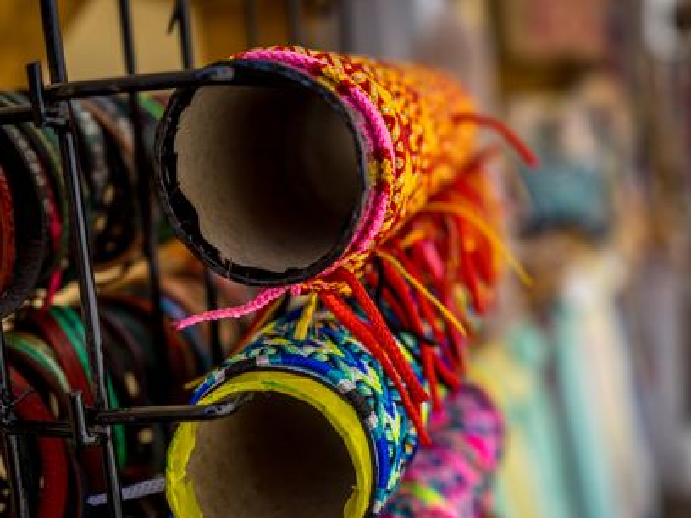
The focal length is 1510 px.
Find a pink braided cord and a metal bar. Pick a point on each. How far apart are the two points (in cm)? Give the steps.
Pink braided cord: at (241, 308), depth ≈ 44.9 cm
Metal bar: at (131, 417), depth ≈ 45.2 cm
Gap across the image ≈ 4.7 cm
Depth gap = 45.2 - 44.9 = 0.3 cm
Straight-line distance = √(gap across the image² + depth gap²) = √(4.7² + 0.3²) = 4.7 cm
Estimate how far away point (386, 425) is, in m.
0.454
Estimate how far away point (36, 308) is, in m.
0.512
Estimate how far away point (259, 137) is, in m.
0.499
